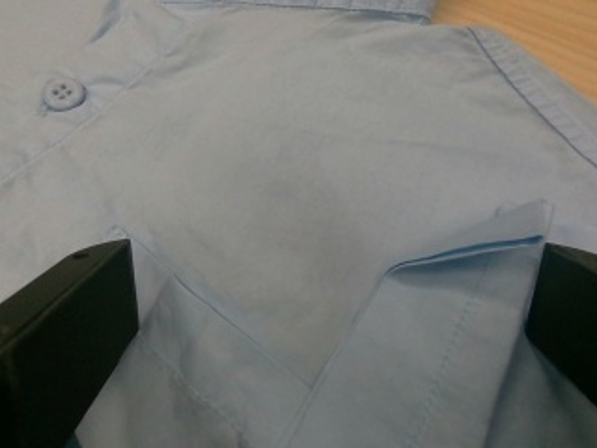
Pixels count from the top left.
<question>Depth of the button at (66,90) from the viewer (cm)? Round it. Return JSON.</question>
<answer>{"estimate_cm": 11}</answer>
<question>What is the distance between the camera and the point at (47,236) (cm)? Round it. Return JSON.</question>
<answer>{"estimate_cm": 9}</answer>
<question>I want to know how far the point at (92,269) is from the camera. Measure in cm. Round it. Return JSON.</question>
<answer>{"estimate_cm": 7}</answer>
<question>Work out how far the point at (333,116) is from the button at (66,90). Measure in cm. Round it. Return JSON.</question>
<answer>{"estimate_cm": 8}</answer>
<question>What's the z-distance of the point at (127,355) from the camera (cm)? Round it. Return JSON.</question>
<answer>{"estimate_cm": 8}</answer>
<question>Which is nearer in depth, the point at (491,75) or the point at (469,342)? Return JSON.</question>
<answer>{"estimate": "point at (469,342)"}</answer>
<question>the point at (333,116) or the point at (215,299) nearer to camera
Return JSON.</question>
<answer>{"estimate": "point at (215,299)"}</answer>
